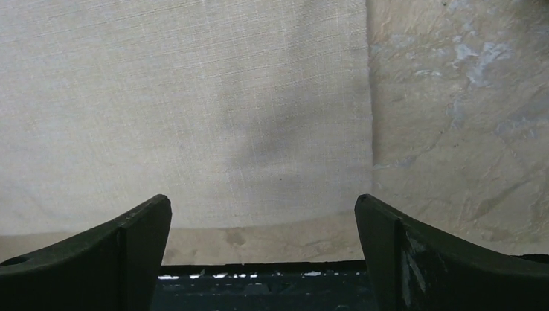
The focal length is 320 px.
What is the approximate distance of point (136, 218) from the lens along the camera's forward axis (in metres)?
0.11

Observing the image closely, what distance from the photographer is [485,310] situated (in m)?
0.06

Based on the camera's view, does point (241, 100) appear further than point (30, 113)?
No

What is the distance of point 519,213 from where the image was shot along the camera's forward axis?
0.591ft

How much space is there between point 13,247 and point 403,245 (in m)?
0.30

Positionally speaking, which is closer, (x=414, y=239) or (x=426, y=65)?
(x=414, y=239)

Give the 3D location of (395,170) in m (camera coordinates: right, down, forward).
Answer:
(0.066, 0.009, 0.179)

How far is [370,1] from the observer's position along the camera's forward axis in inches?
5.64

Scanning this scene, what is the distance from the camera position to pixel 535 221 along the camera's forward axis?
18.1cm

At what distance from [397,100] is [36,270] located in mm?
155

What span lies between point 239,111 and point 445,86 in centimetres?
10.2

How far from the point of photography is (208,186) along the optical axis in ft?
0.66

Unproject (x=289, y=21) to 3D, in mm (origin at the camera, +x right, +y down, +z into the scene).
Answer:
(7, -61, 151)

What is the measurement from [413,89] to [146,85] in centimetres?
13.7

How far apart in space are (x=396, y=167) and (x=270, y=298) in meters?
0.14

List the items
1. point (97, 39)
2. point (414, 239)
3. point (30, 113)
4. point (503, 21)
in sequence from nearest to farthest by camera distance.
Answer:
point (414, 239) → point (503, 21) → point (97, 39) → point (30, 113)

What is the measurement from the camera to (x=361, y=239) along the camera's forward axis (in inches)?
5.62

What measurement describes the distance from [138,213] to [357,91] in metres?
0.11

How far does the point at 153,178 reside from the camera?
0.20 m

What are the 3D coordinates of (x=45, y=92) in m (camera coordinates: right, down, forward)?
(-0.134, -0.037, 0.185)

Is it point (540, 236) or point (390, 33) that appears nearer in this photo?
point (390, 33)

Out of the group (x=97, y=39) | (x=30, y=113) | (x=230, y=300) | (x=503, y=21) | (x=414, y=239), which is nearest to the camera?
(x=414, y=239)

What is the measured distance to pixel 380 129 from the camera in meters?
0.17
